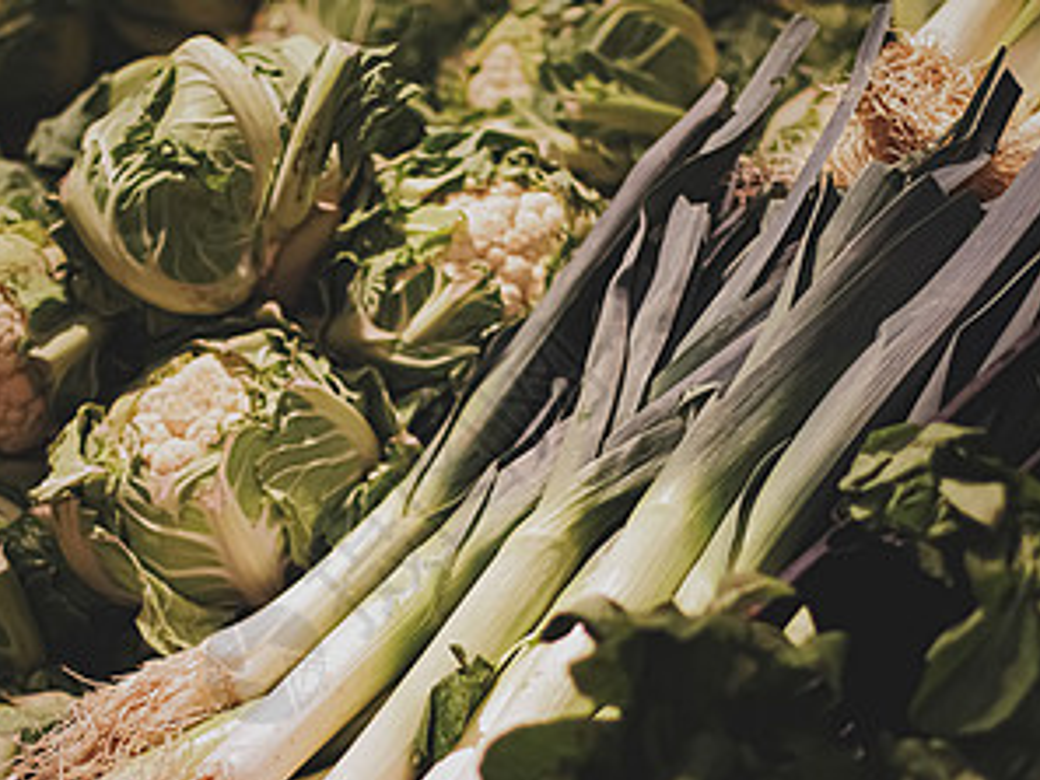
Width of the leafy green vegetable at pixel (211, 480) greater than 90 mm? Yes.
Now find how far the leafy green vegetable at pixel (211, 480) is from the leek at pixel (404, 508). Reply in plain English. 101 mm or so.
